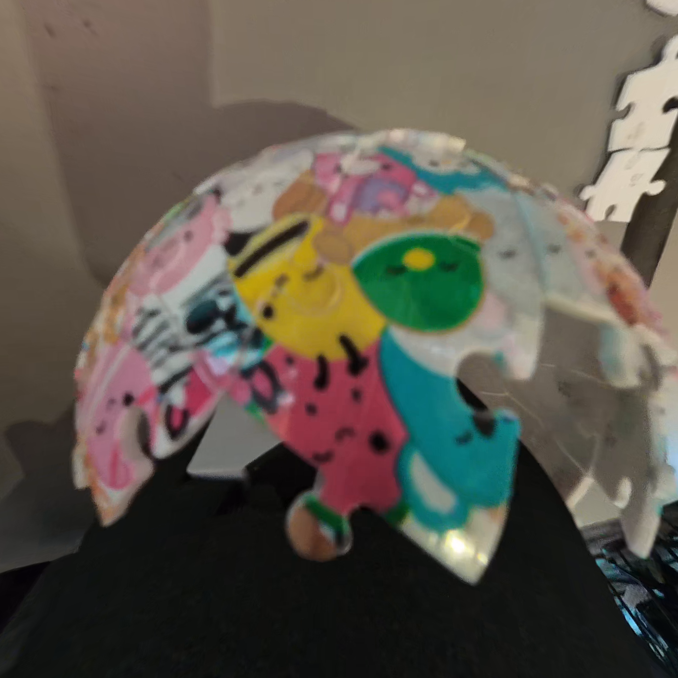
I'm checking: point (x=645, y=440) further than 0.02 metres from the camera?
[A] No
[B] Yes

B

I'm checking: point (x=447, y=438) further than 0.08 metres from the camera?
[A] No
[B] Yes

A

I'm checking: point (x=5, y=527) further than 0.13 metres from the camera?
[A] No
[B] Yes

B

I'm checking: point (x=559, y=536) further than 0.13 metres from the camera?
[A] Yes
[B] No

B

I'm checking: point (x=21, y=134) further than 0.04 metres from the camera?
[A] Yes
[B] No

A

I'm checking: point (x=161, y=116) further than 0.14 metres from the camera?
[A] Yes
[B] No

B

